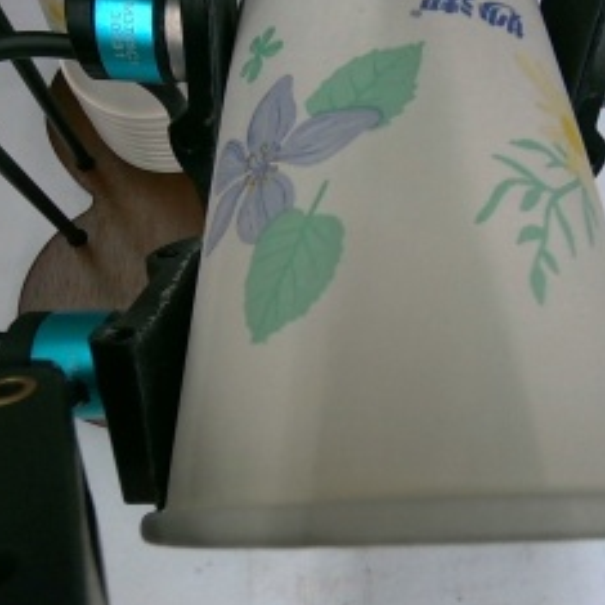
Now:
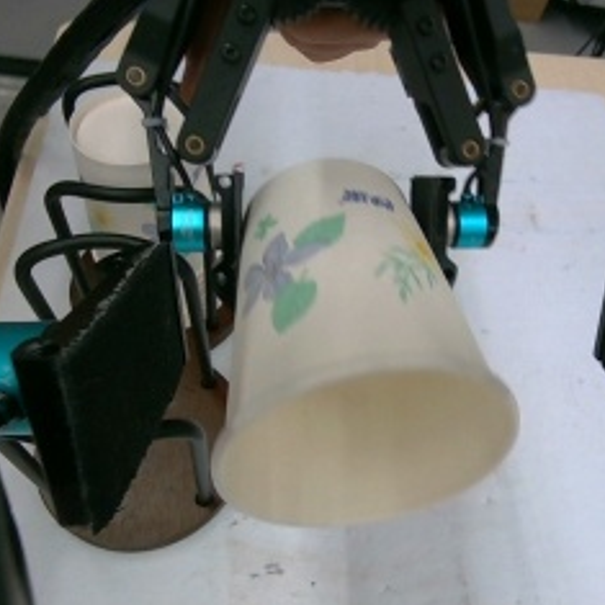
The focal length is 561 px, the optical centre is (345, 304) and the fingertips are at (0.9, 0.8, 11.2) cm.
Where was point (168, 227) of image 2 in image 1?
[88, 30]
